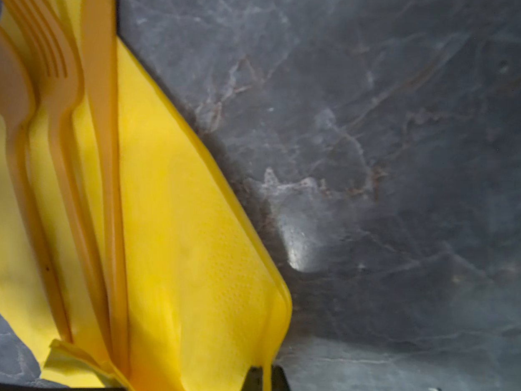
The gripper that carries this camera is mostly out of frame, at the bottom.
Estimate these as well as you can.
What's the camera's distance to the spoon handle at column 16, row 135? (Unit: inches) A rough figure will do.
=> 5
Tell me the sideways offset of the fork relative to the end effector. (Unit: inches) A rough figure will do. Count right as positive.
=> -3
What advance is still needed to bring the fingertips level with the fork? (Unit: inches) A rough figure will do.
=> 2
how far to strafe and how far to raise or lower to aim at the spoon handle at column 16, row 135
(Unit: inches) A rough figure will do. Use signs: + is right and up.
=> [-4, 2]
For the fork, give the up-or-down offset from the gripper's boresight in the wrist image. (Unit: inches) A rough figure will do. Positive means up.
=> 3
